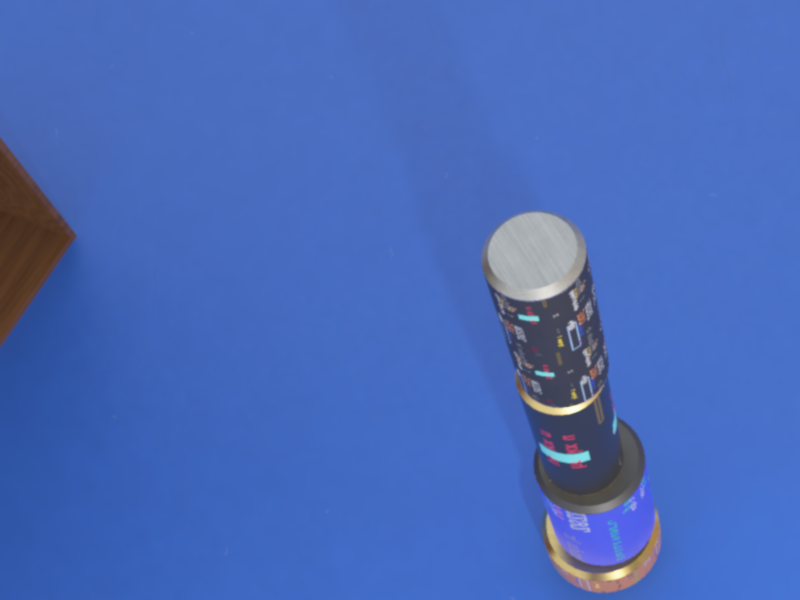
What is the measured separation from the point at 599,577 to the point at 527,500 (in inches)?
3.87

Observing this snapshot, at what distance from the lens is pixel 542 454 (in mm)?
887

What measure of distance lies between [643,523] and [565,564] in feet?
0.244

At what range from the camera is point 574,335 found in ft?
2.418

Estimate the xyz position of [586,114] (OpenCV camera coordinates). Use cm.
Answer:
(16.5, -16.4, 125.0)

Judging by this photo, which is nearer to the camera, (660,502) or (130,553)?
(660,502)

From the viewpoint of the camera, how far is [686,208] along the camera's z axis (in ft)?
3.874

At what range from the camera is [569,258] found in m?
0.700

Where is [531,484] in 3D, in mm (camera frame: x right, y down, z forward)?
(101, 142, 1090)

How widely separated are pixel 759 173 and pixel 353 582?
476 mm

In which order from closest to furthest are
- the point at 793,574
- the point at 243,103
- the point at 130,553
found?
the point at 793,574, the point at 130,553, the point at 243,103

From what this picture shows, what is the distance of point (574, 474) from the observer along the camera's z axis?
34.95 inches

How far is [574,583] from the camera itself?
1.034 meters

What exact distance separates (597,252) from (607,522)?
1.012 ft

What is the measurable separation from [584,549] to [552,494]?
7.7 centimetres

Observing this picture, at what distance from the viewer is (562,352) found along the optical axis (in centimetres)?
74.6

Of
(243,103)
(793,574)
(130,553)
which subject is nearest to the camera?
(793,574)

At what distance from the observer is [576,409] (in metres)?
0.810

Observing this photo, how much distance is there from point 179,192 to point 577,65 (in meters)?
0.382

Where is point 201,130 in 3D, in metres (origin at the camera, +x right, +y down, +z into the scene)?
(-0.188, -0.160, 1.337)

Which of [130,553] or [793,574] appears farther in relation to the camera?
[130,553]

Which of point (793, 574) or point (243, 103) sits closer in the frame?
point (793, 574)

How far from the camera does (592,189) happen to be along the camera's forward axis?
1.210m
